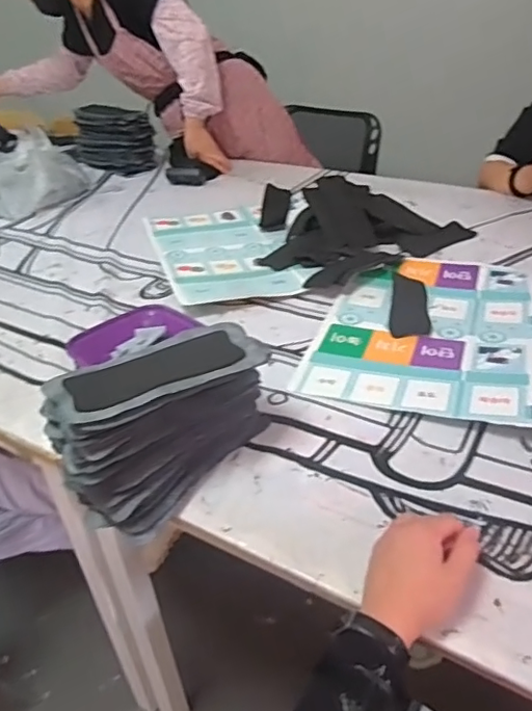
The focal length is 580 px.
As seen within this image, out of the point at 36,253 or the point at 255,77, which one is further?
the point at 255,77

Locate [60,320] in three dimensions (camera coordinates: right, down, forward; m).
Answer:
(-0.374, -0.063, 1.067)

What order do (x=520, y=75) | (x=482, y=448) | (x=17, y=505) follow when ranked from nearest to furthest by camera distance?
(x=482, y=448), (x=17, y=505), (x=520, y=75)

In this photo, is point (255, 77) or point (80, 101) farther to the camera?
point (80, 101)

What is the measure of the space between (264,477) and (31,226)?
1.131 metres

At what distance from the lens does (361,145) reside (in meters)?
2.294

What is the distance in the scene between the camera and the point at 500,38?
5.434 feet

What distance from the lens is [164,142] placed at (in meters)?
1.941

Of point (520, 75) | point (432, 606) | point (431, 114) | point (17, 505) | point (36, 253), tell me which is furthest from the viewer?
point (431, 114)

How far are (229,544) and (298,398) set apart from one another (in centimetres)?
24.9

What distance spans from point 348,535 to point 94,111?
5.315ft

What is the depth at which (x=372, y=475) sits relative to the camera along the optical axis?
2.280 ft

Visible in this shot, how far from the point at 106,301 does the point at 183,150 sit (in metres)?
0.846

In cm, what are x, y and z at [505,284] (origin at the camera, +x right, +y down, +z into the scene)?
(43.9, -13.0, 105.5)

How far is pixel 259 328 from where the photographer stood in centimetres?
100.0

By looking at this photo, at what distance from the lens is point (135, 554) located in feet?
3.033

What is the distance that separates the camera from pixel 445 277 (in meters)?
1.089

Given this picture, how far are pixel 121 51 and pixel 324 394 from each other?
4.560ft

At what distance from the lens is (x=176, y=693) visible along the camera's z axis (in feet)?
3.724

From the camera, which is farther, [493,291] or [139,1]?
[139,1]

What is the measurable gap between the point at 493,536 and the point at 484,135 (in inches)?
61.00

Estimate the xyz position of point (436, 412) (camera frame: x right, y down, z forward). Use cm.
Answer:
(22.7, 7.5, 76.3)

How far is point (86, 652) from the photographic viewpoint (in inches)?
52.92
